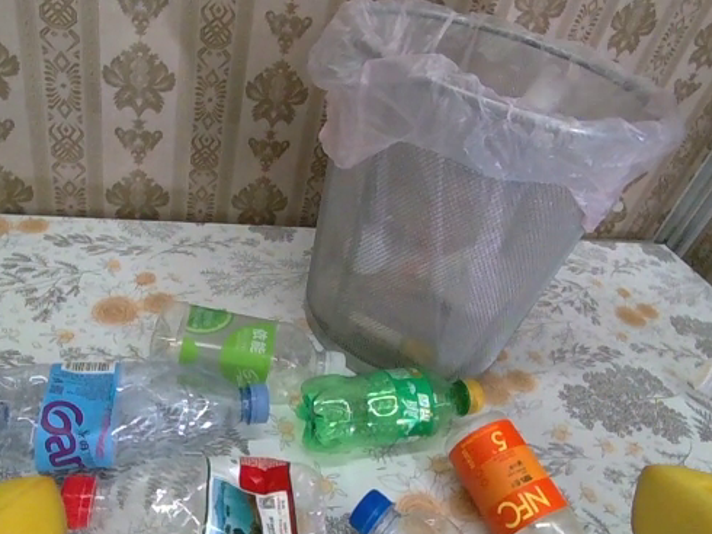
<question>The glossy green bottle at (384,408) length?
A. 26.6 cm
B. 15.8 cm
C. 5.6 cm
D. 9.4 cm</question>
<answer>B</answer>
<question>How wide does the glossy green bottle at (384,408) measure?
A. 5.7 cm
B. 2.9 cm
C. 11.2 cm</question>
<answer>A</answer>
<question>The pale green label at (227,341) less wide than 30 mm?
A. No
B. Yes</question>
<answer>A</answer>
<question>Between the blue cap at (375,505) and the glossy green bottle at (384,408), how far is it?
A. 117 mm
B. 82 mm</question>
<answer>B</answer>
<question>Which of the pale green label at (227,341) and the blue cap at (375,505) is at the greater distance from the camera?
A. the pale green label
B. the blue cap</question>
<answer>A</answer>
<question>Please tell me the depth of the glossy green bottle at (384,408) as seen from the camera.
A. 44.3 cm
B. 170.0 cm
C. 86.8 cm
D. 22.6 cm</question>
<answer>A</answer>
